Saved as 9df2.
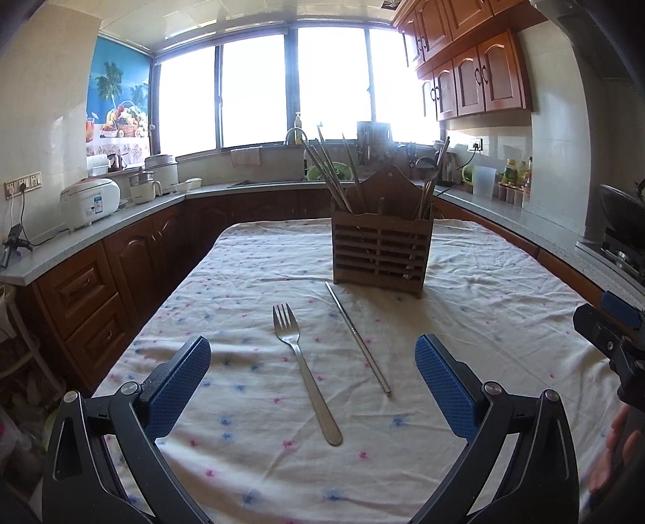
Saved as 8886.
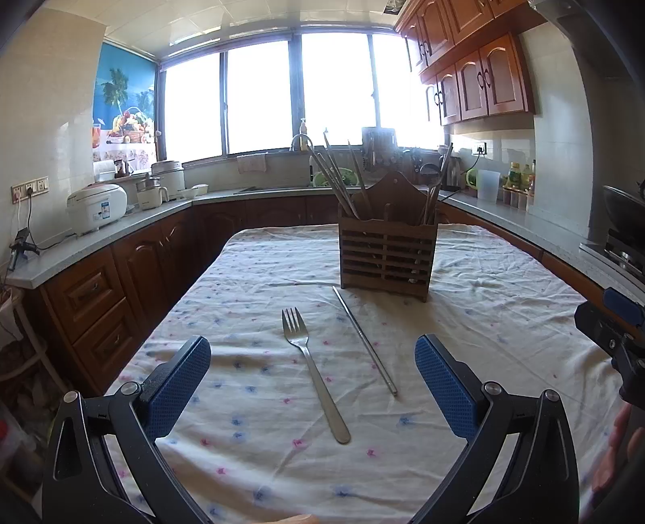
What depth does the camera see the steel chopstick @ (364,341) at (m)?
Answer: roughly 0.277 m
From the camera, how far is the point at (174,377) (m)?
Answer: roughly 0.073 m
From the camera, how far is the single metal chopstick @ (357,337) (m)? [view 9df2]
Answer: roughly 0.273 m
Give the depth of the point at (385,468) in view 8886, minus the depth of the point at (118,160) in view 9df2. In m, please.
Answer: -1.123 m
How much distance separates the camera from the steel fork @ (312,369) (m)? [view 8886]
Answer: roughly 0.239 m
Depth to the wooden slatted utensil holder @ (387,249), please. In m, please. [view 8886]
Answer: roughly 0.347 m
